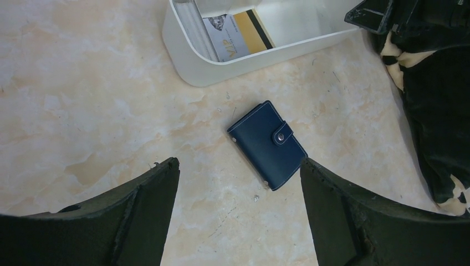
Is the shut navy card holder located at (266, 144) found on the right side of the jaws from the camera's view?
yes
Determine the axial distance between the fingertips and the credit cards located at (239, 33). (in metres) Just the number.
0.259
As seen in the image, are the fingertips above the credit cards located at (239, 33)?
no
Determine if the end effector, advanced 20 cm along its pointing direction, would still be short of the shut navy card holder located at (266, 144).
no
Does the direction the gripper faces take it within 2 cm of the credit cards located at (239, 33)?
no
